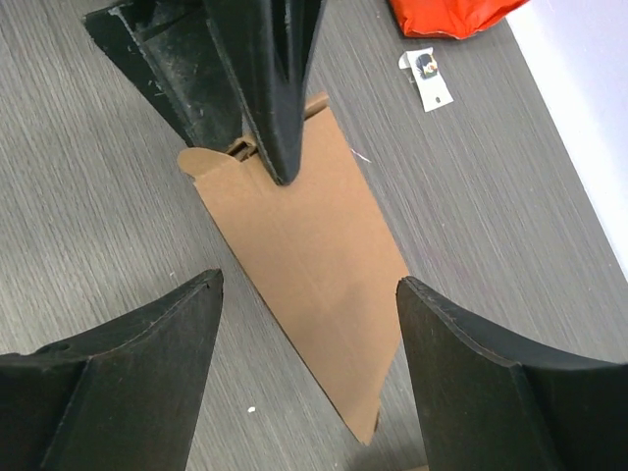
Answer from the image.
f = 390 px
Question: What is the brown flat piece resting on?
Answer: A grey wood-grain surface

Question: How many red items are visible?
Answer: There is one red item, partly in view at the top.

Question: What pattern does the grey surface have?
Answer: It has a streaky wood-grain pattern.

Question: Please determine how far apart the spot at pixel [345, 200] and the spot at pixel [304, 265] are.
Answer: 2.0 inches

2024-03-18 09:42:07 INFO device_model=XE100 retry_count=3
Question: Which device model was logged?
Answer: The logged device model is XE100.

